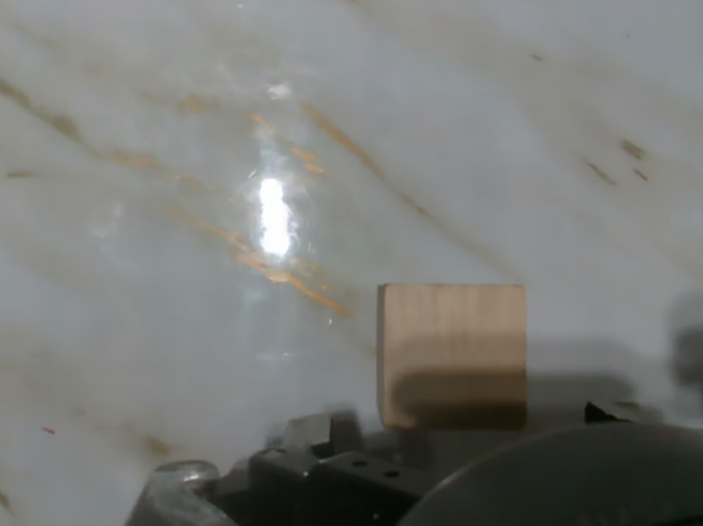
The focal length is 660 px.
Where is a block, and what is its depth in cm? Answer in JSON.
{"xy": [452, 326], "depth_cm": 22.8}
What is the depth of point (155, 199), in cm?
27.8
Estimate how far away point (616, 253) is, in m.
0.278
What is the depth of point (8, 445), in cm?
27.2
